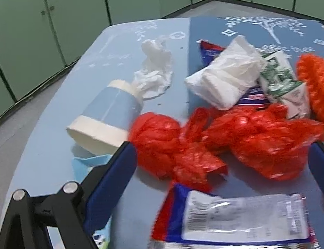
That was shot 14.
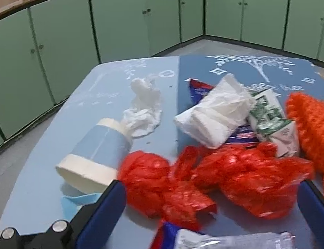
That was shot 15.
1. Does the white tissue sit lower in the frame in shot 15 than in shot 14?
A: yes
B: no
A
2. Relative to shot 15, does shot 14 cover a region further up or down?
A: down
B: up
A
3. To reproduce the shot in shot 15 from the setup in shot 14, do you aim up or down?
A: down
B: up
B
